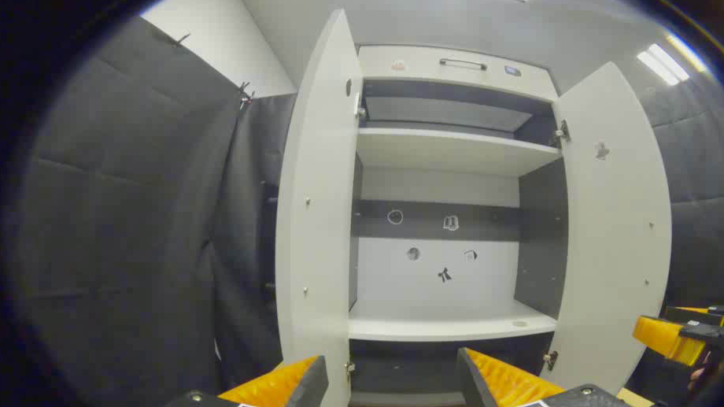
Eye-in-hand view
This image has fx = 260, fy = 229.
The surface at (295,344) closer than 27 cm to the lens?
yes
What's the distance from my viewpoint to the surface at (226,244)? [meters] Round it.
0.83 m
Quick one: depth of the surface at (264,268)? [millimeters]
820 mm
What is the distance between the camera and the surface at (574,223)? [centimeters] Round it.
38 cm
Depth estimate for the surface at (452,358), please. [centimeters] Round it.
57 cm
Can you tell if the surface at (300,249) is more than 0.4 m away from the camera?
no
